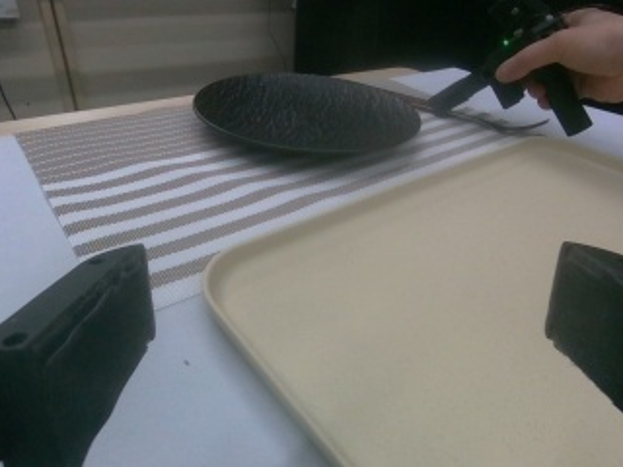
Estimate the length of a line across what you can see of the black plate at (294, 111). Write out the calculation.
Actual size: about 20.4 cm
Opposite edges: (193, 103), (420, 123)
Size in the image = sqrt((420 - 193)^2 + (123 - 103)^2) = 228 px
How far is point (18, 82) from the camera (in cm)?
122.0
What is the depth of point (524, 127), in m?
0.46
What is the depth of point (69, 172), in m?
0.30
